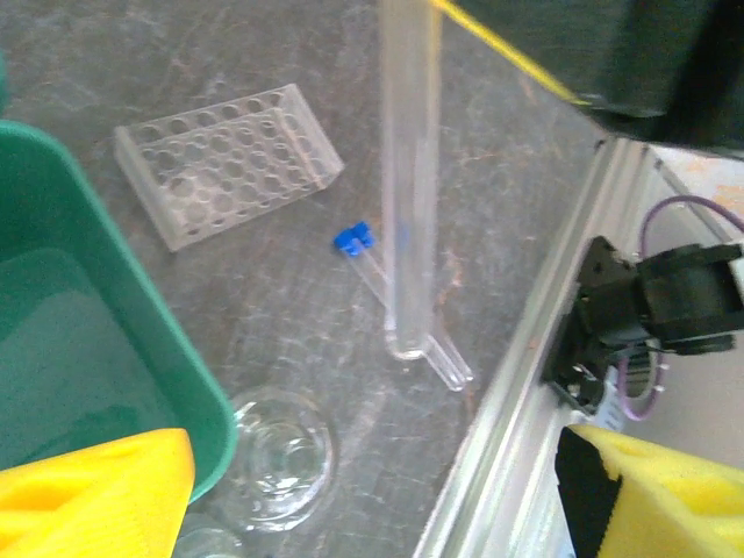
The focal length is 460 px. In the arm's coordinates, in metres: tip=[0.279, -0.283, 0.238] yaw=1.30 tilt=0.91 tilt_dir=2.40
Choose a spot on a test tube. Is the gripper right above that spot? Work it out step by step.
Test tube: pixel (409, 22)
Spot straight below the gripper: (195, 442)
Gap right in the picture ≈ 0.004 m
Gap up in the picture ≈ 0.102 m
Picture right, in the arm's axes = (cos(yaw), sin(yaw)) = (cos(1.30), sin(1.30)) = (0.267, 0.964)
Picture up, in the arm's axes = (-sin(yaw), cos(yaw)) = (-0.964, 0.267)
Move = gap right × picture right + gap up × picture up = 0.004 × (0.267, 0.964) + 0.102 × (-0.964, 0.267) = (-0.097, 0.031) m
New position = tip + move = (0.279, -0.283) + (-0.097, 0.031) = (0.182, -0.252) m
Distance to move = √((-0.097)² + 0.031²) = 0.102 m
Lined up (within 0.02 m)? 0.102 ≥ 0.02, so no
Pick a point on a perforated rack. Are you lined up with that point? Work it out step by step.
Perforated rack: pixel (213, 167)
Spot straight below the gripper: (195, 442)
Gap right in the picture ≈ -0.010 m (measured in the arm's xy plane; from this camera angle, the point appears right of the landing spot)
Gap up in the picture ≈ 0.184 m
Picture right, in the arm's axes = (cos(yaw), sin(yaw)) = (cos(1.30), sin(1.30)) = (0.267, 0.964)
Picture up, in the arm's axes = (-sin(yaw), cos(yaw)) = (-0.964, 0.267)
Move = gap right × picture right + gap up × picture up = -0.010 × (0.267, 0.964) + 0.184 × (-0.964, 0.267) = (-0.180, 0.039) m
New position = tip + move = (0.279, -0.283) + (-0.180, 0.039) = (0.099, -0.244) m
Distance to move = √((-0.180)² + 0.039²) = 0.184 m
Lined up (within 0.02 m)? 0.184 ≥ 0.02, so no
